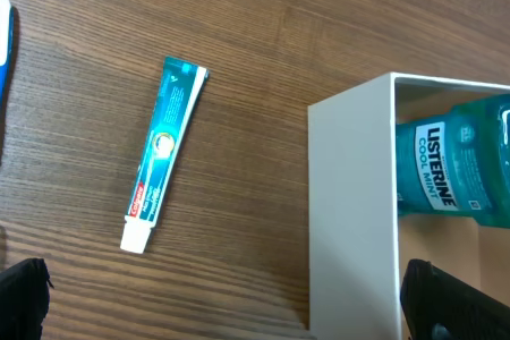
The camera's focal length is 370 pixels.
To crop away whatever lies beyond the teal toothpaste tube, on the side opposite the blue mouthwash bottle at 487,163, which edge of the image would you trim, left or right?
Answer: Left
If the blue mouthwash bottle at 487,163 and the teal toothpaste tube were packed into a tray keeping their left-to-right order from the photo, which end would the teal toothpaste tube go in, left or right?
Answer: Left
